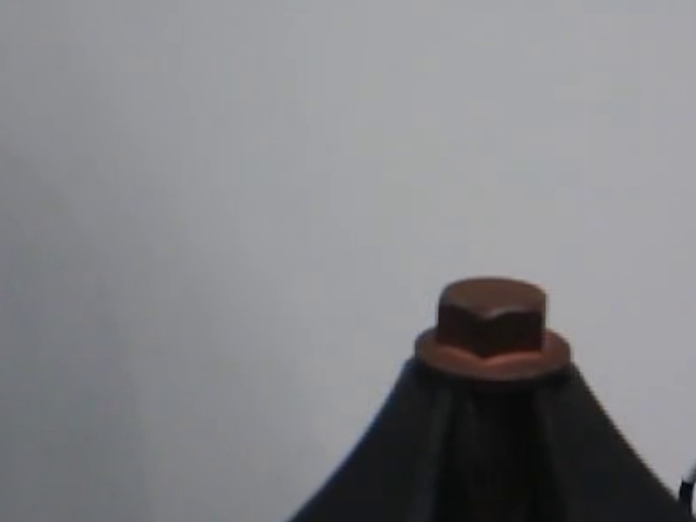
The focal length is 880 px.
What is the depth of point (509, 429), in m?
0.107
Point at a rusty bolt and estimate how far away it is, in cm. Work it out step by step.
Pixel: (492, 329)
Edges: (437, 317), (544, 317)
Apparent size = 544 - 437 = 107 px
Physical size: about 1.4 cm
Distance = focal length * physical size / apparent size = 880 * 1.4 / 107 = 11.5 cm
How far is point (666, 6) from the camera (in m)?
0.629
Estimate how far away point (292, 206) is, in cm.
74.4
